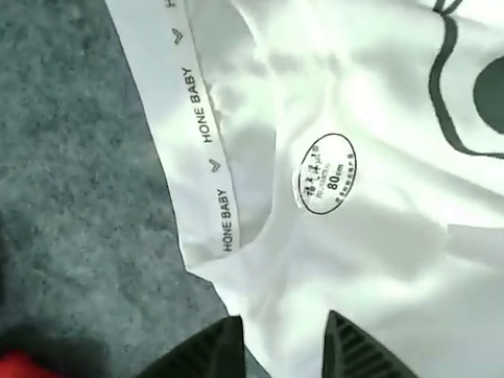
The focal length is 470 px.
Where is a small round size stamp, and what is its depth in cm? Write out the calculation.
Pixel: (327, 175)
Edge pixels: (308, 211), (344, 138)
Size in pixels = sqrt((344 - 308)^2 + (211 - 138)^2) = 81 px
Physical size: about 3.3 cm
Depth = focal length * physical size / size in pixels = 470 * 3.3 / 81 = 19.1 cm
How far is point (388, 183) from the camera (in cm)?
19.1
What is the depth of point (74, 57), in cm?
17.9
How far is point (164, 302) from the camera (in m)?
0.214
